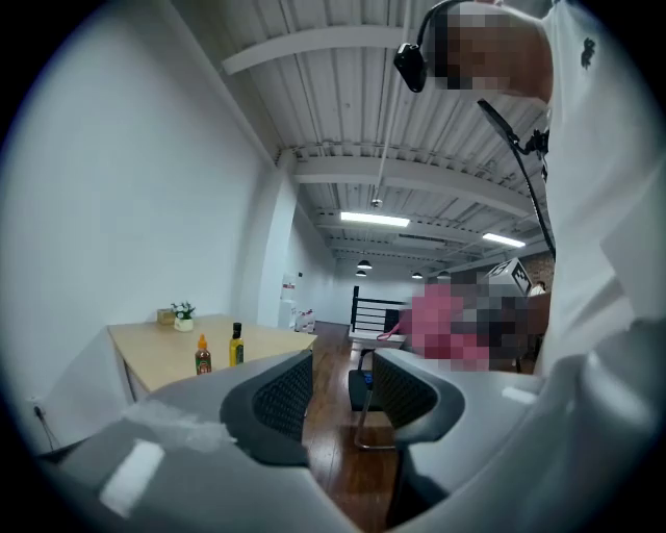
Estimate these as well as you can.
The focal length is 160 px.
Let me know the depth of point (334, 336). 3.55 meters
So how far is point (447, 225) from point (284, 316)? 4.08 meters
ok so point (358, 278) and point (206, 298), which one is further away from the camera in this shot point (358, 278)
Which is nearer to the camera, would you say: point (319, 388) or point (284, 316)? point (319, 388)
How far back from the lens is point (332, 288)? 4.81 meters
Tell me the distance from the viewpoint to point (447, 225). 3.29 meters
